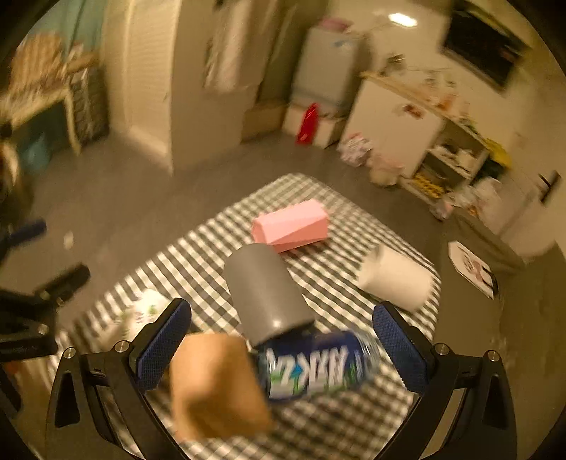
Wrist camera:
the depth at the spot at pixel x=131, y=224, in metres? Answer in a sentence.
From where the picture was taken, the spot at pixel x=131, y=224 is about 0.847 m away.

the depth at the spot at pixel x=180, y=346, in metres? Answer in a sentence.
From where the picture was taken, the spot at pixel x=180, y=346 is about 0.142 m away.

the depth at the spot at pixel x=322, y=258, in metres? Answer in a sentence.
From where the picture was taken, the spot at pixel x=322, y=258 is about 0.317 m away.

